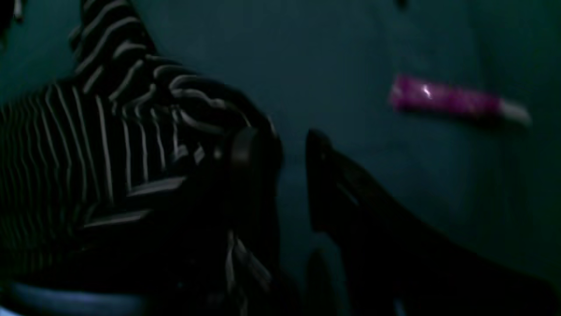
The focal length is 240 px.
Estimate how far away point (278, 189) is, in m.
0.22
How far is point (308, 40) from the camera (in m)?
0.22
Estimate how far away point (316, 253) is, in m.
0.19
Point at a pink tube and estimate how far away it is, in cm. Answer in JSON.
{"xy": [456, 102], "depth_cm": 18.1}
